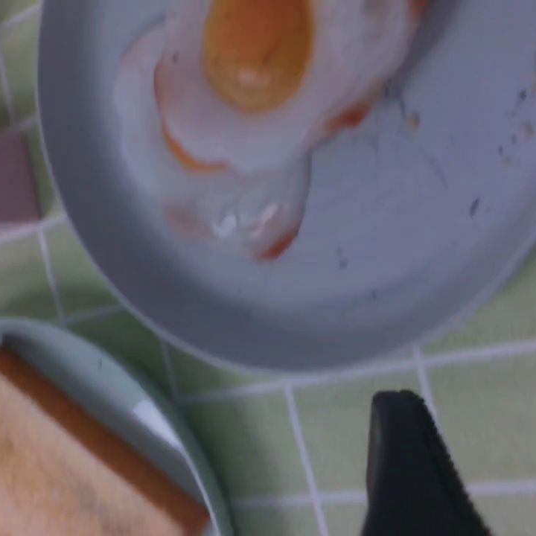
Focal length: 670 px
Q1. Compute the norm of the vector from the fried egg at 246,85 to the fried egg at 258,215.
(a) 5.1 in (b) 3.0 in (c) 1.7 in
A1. c

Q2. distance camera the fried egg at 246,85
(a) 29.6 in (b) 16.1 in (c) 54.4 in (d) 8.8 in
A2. d

